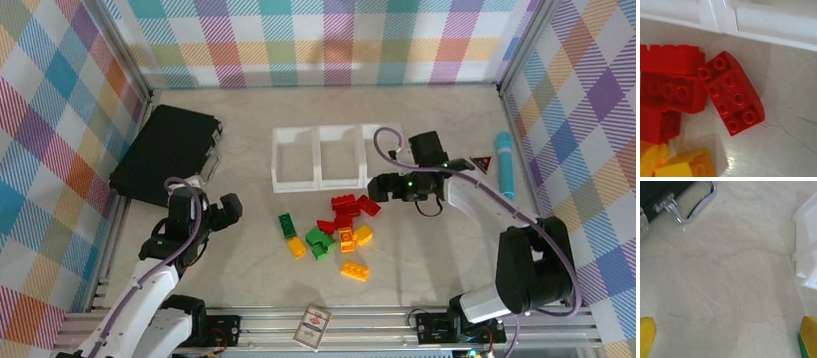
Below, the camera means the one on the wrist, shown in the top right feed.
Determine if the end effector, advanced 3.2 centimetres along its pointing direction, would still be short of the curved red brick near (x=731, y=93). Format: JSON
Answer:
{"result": true}
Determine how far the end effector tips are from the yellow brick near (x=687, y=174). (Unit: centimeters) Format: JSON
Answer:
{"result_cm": 10.0}
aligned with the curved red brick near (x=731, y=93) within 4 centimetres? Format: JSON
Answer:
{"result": true}
